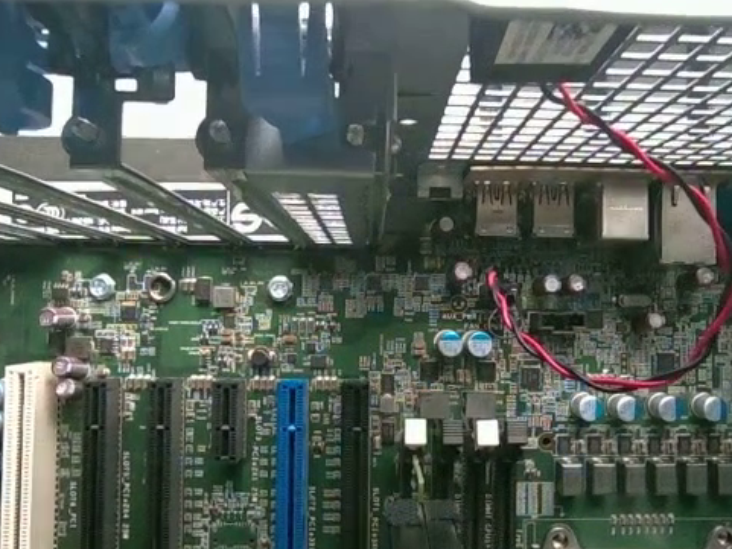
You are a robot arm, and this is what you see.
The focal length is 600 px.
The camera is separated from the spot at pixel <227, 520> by 198 mm.
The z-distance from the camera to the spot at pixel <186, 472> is 199 mm.
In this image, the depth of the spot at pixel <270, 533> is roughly 197 mm.
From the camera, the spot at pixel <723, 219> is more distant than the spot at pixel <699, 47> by 105 mm.
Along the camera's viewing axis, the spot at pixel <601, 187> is 176 mm out.
